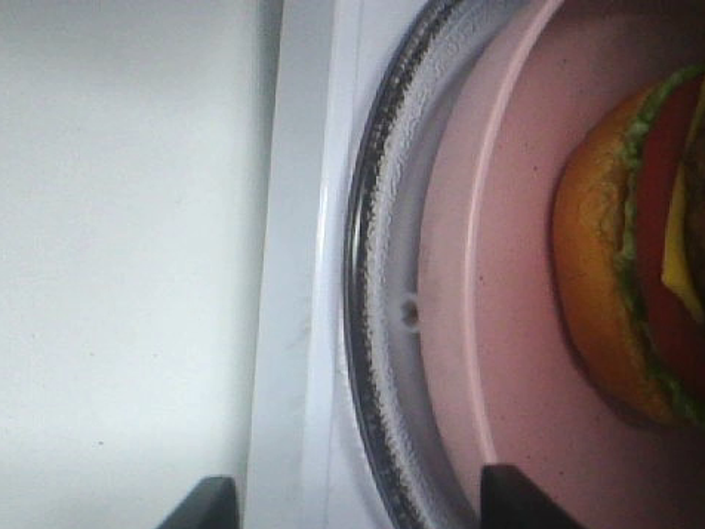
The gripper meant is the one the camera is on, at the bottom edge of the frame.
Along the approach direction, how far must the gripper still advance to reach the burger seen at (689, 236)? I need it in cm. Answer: Something like 8.8 cm.
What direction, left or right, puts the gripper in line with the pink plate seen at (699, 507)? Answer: Right for the pink plate seen at (699, 507).
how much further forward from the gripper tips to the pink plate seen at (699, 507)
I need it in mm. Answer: 111 mm ahead.
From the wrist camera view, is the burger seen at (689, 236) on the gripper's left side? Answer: nope
